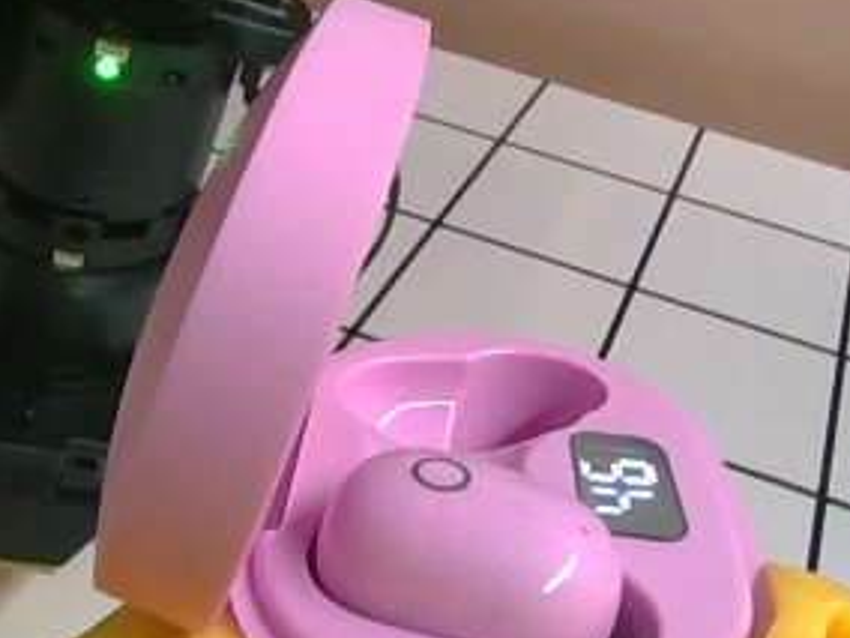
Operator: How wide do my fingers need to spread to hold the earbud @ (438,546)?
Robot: Around 0.5 inches
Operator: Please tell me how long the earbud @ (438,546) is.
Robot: Around 0.9 inches
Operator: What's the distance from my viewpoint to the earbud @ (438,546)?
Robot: Around 3.2 inches
